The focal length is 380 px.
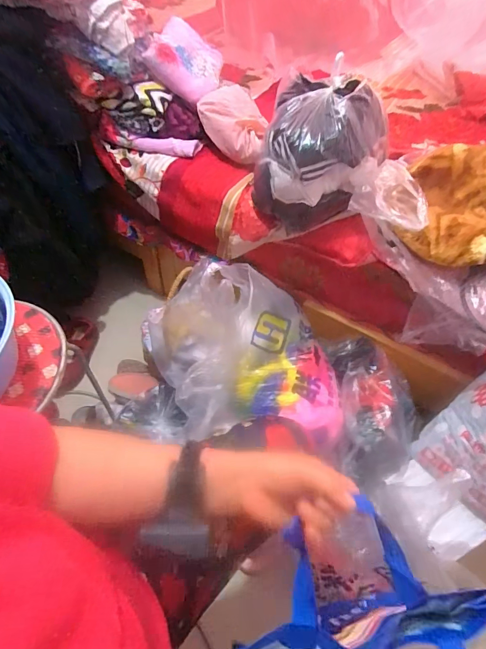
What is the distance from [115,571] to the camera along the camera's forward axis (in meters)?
0.351

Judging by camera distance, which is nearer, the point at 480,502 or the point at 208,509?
the point at 208,509

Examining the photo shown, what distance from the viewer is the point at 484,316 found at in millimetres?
627

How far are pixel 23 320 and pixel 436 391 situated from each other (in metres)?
0.835

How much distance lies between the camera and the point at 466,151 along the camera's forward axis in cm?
70.7

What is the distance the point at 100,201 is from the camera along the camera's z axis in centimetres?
99.0

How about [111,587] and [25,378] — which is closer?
[111,587]

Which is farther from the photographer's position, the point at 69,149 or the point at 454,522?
the point at 69,149

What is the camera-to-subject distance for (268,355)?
718 millimetres

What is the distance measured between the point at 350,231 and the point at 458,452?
1.471 ft

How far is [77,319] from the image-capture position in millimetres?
1122

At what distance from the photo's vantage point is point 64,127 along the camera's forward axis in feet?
2.880

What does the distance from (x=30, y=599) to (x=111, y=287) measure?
98.9 cm

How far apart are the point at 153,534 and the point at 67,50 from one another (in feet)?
3.021

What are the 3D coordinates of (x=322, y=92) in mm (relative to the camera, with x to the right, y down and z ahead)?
(141, -418, 673)

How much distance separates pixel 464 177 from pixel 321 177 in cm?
28.2

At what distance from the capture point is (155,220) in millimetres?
979

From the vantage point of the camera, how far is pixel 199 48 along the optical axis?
916 mm

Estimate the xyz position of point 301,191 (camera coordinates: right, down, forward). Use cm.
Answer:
(10.3, -23.7, 66.9)

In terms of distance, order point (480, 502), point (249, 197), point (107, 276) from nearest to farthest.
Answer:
point (480, 502)
point (249, 197)
point (107, 276)

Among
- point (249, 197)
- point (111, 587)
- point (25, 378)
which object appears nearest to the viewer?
point (111, 587)

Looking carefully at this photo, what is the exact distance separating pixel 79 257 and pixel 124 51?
55.1 centimetres

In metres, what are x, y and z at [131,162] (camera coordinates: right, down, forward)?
(-0.270, -0.390, 0.891)
